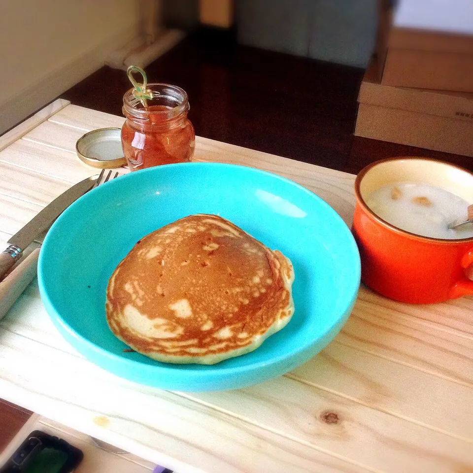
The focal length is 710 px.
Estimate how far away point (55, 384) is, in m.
0.451
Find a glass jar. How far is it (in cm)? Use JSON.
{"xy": [157, 127], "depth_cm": 57.2}
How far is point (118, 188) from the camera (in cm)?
53.9
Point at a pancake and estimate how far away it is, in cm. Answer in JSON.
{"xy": [199, 292], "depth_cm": 46.4}
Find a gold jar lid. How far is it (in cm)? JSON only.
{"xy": [101, 148], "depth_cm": 64.2}
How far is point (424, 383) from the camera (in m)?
0.456
